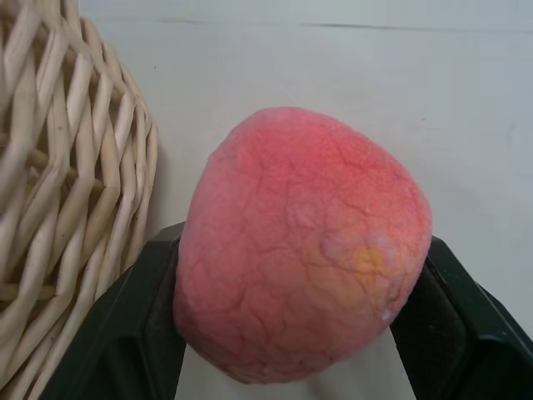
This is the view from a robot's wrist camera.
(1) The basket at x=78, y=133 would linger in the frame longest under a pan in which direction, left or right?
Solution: left
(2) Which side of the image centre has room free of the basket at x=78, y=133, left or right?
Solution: right
